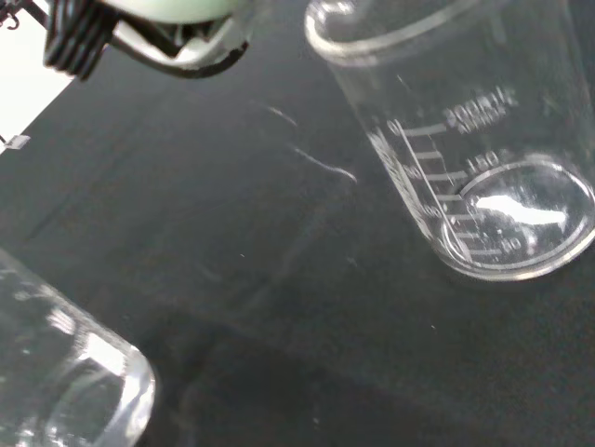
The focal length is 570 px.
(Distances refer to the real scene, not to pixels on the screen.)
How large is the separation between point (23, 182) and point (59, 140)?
0.177 feet

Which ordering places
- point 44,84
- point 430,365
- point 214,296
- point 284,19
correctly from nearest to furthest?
point 430,365 → point 214,296 → point 284,19 → point 44,84

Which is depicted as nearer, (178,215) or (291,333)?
(291,333)

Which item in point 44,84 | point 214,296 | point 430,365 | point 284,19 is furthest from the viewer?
point 44,84

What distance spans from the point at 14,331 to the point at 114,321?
0.276ft

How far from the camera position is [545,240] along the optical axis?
0.617 ft

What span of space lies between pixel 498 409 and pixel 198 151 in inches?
10.36

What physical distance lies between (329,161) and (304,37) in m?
0.152

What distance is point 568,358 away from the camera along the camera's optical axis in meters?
0.167

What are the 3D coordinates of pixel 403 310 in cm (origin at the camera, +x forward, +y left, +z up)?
(20.8, -3.8, -3.2)

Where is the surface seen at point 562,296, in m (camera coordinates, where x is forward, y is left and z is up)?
(0.180, -0.082, -0.023)

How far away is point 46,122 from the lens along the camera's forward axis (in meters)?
0.602

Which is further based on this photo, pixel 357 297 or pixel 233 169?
pixel 233 169

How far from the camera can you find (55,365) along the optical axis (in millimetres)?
224

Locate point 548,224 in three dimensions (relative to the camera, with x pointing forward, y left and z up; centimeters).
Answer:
(18.7, -8.1, 0.0)

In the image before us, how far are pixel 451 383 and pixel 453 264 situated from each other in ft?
0.147

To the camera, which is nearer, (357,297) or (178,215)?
(357,297)

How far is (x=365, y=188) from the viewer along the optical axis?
26.2 cm

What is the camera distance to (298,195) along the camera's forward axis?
0.939 ft

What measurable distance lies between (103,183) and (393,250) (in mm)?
269

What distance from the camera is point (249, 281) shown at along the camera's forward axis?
0.860 ft

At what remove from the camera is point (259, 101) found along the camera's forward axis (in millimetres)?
378

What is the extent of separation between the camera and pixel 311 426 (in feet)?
0.644
